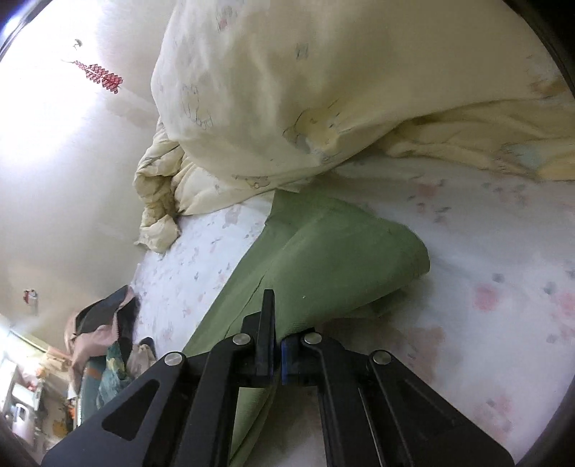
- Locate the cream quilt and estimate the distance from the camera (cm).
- x=287, y=89, 11.9 centimetres
